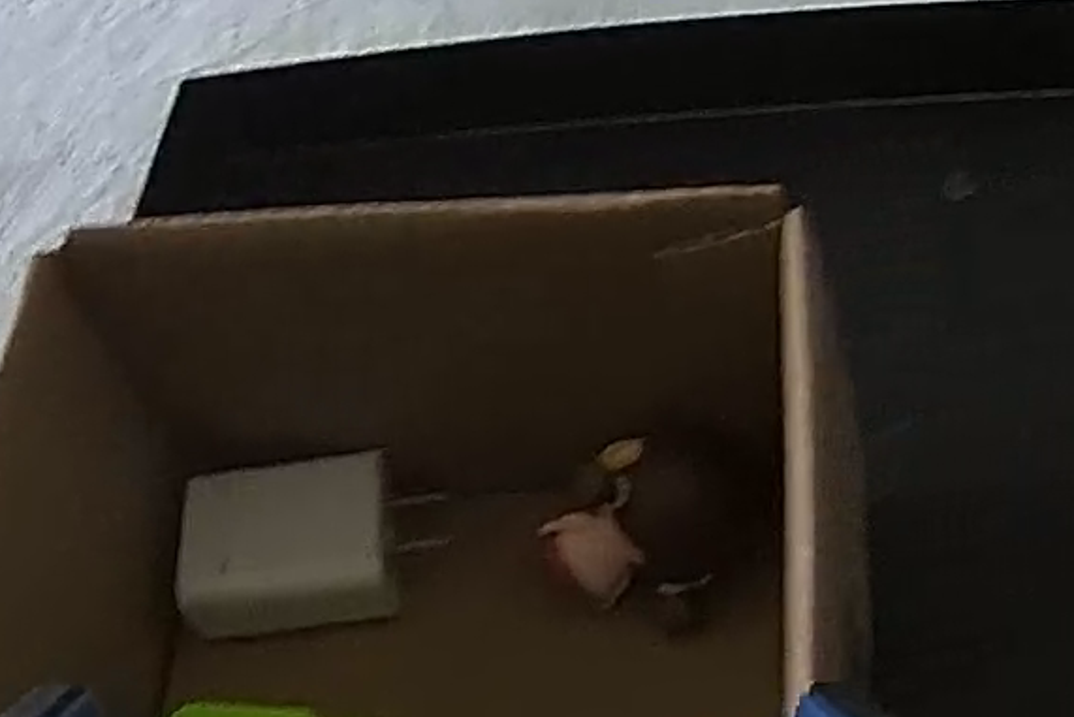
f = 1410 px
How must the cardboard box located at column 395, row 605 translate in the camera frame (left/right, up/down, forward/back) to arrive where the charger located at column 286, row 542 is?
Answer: 22 mm to the left / 13 mm up / 1 mm back
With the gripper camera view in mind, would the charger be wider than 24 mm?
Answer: yes
